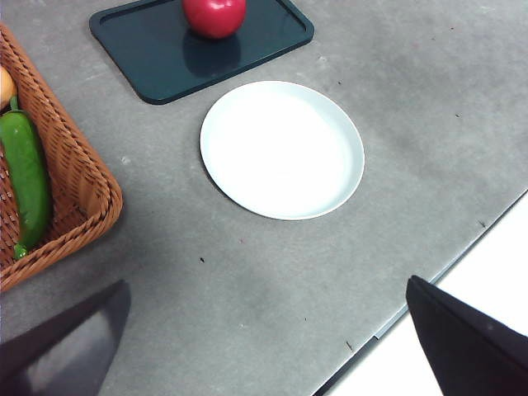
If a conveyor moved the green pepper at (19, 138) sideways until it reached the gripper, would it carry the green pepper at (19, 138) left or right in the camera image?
right
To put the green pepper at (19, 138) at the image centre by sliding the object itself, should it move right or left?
right
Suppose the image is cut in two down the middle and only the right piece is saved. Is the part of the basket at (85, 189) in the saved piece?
no
